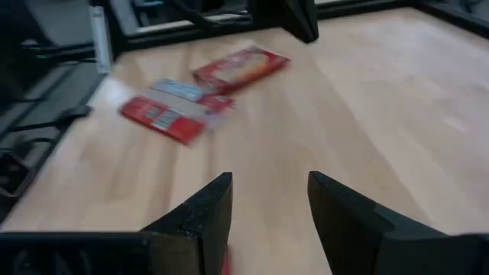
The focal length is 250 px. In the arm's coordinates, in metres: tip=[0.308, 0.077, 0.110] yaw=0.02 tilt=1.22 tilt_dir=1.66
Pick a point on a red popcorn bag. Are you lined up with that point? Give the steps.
Red popcorn bag: pixel (252, 63)
Spot straight below the gripper: below the picture
Offset right in the picture: about -0.018 m
Offset up in the picture: about 0.346 m
Picture right, in the arm's axes = (cos(yaw), sin(yaw)) = (cos(0.02), sin(0.02)) = (1.000, 0.020)
Picture up, in the arm's axes = (-sin(yaw), cos(yaw)) = (-0.020, 1.000)
Move = offset right * picture right + offset up * picture up = -0.018 * (1.000, 0.020) + 0.346 * (-0.020, 1.000) = (-0.025, 0.346) m
New position = tip + move = (0.308, 0.077) + (-0.025, 0.346) = (0.283, 0.423) m
Distance to move = sqrt((-0.025)^2 + 0.346^2) = 0.347 m
Lined up (within 0.02 m)? 0.347 >= 0.02, so no
